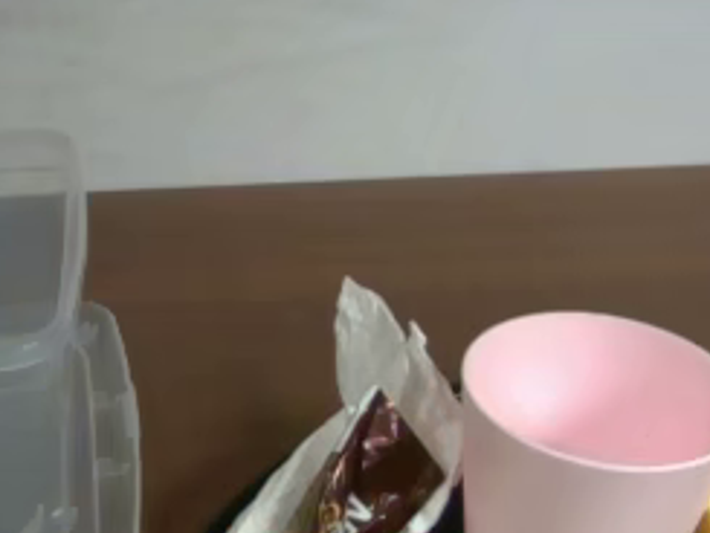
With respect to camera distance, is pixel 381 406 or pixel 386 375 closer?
pixel 381 406

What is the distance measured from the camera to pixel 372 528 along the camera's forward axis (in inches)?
11.17

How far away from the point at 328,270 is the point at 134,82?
0.182 metres

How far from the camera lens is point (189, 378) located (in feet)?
1.404

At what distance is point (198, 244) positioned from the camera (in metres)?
0.550

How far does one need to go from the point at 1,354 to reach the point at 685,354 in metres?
0.205

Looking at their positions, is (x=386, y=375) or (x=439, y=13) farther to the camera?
(x=439, y=13)

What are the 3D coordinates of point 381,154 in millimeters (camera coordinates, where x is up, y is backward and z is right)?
(73, -642, 14)

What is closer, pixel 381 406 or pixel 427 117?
pixel 381 406

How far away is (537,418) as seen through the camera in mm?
327

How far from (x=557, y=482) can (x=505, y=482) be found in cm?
1.8

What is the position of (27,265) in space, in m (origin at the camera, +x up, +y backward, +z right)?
(0.001, -0.430, -0.156)

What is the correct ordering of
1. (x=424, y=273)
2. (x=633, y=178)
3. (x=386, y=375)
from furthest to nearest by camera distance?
1. (x=633, y=178)
2. (x=424, y=273)
3. (x=386, y=375)

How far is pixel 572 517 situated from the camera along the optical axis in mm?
266

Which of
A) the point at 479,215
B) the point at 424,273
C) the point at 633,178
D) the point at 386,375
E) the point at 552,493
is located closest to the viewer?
the point at 552,493

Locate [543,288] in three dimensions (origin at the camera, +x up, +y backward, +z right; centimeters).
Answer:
(-1.2, -52.3, 9.6)

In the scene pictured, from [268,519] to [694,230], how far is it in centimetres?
39.6

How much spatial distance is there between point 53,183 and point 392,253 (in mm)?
212

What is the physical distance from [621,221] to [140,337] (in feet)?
1.005

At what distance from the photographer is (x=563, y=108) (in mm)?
651

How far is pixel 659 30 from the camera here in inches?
25.13

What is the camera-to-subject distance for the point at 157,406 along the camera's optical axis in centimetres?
40.6

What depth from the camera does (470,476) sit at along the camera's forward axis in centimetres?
28.8
